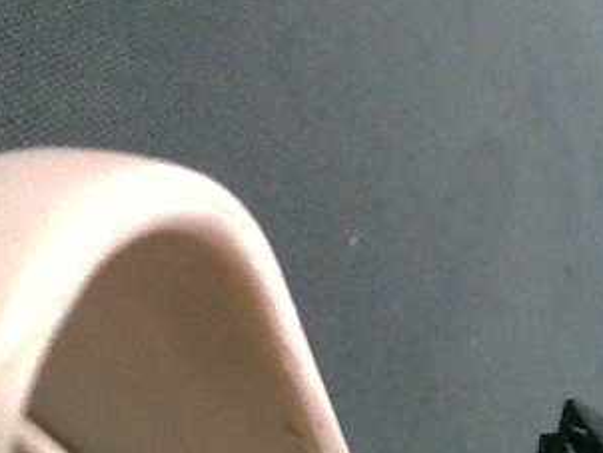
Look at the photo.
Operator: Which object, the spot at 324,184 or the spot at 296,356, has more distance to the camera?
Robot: the spot at 324,184
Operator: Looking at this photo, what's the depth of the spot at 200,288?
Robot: 2.6 inches
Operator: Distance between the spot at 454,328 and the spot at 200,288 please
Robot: 10.3 inches
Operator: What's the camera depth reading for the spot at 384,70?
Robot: 12.9 inches
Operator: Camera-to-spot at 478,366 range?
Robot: 12.9 inches
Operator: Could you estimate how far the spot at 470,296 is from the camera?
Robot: 13.5 inches
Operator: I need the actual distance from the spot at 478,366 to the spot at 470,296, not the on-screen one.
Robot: 1.2 inches
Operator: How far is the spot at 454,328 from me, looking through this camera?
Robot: 12.5 inches
